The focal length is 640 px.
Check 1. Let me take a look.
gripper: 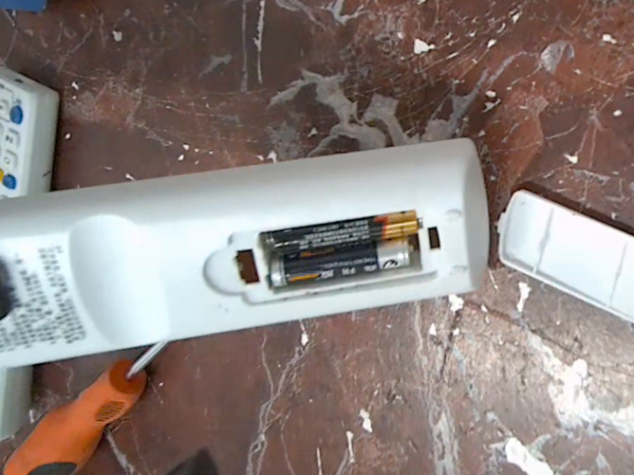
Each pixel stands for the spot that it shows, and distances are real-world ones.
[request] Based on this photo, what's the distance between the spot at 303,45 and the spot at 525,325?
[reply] 0.134m
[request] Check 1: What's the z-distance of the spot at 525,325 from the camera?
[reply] 0.220m
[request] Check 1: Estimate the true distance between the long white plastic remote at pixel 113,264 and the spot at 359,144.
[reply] 0.089m
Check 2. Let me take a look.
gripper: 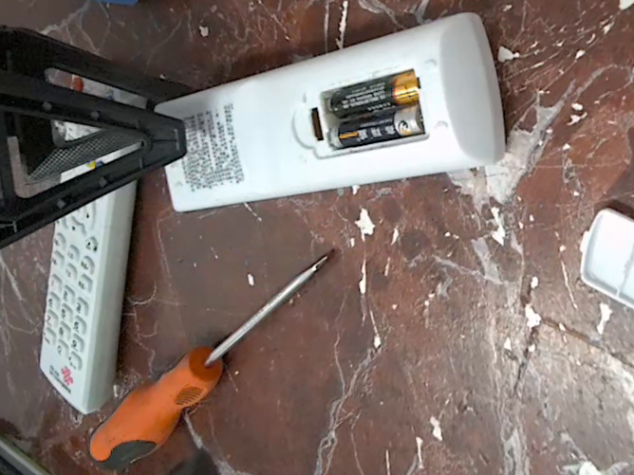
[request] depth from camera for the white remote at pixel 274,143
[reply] 0.275m
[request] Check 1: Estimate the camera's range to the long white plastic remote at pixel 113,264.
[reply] 0.212m
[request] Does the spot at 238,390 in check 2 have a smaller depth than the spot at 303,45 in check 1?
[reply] no
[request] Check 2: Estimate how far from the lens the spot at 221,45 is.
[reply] 0.325m
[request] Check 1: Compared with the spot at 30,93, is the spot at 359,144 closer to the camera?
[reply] yes
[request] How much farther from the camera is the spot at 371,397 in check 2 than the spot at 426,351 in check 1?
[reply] 0.042m
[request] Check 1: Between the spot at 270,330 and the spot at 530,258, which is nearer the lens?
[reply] the spot at 530,258
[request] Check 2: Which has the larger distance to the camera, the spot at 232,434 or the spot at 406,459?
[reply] the spot at 232,434
